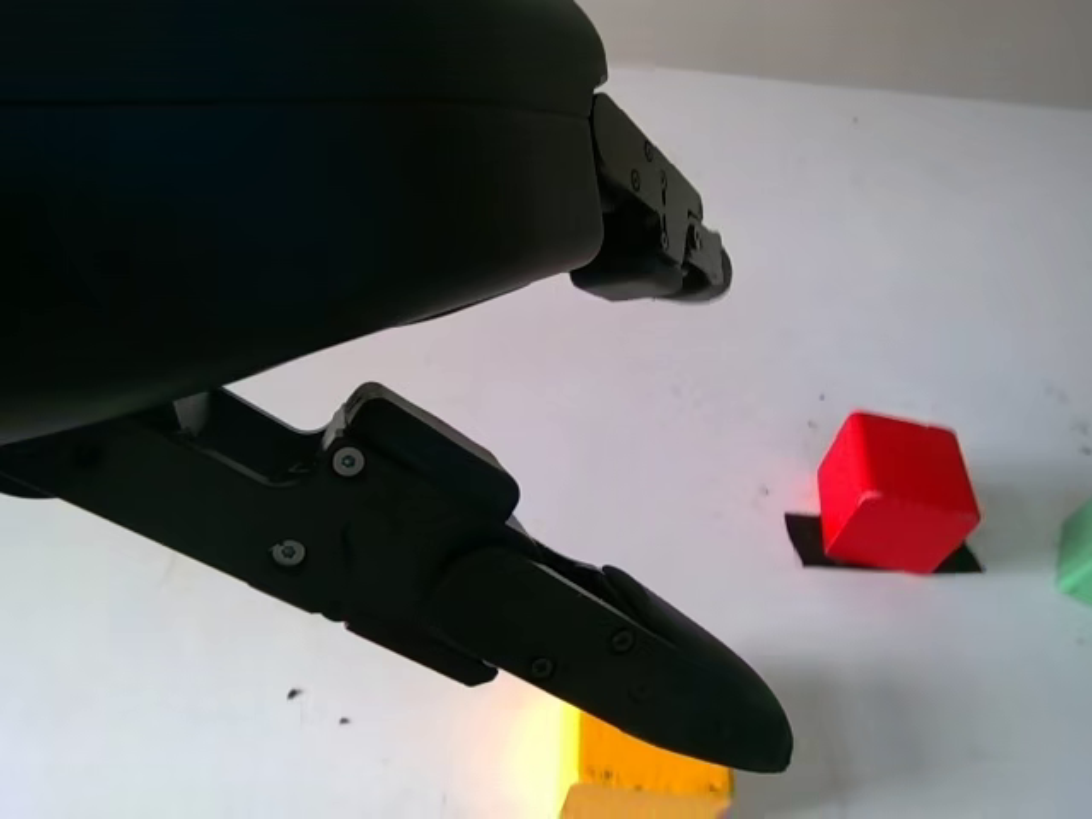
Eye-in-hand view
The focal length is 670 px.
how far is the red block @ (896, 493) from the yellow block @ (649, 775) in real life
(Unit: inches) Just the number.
5.8
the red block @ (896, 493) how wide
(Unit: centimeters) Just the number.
6.4
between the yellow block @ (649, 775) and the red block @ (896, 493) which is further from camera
red block
